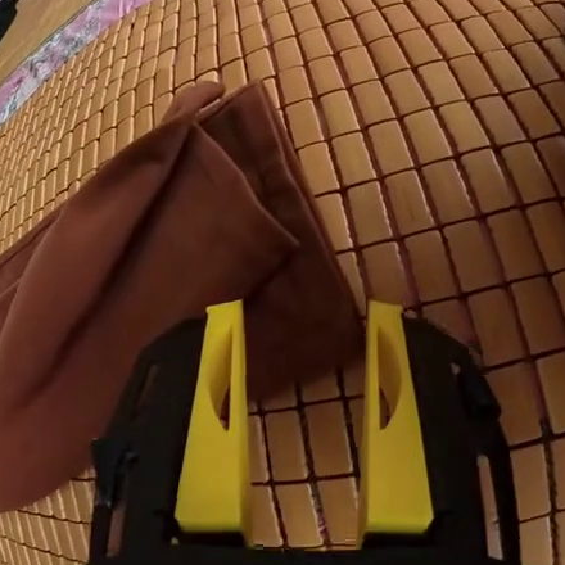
Tell me the distance from the viewpoint to pixel (x=337, y=342). Use cm. Round it. Number only.
19
Tell me the distance from the viewpoint to pixel (x=347, y=54). Use cm. Round it. Number only.
24
Tell me the distance from the viewpoint to pixel (x=478, y=193). Use cm. Round it. Number only.
18
Tell me the distance from the viewpoint to pixel (x=285, y=5). Use cm. Round it. Number only.
28
Tell me the distance from the viewpoint to pixel (x=560, y=302). Use cm. Round it. Number only.
15
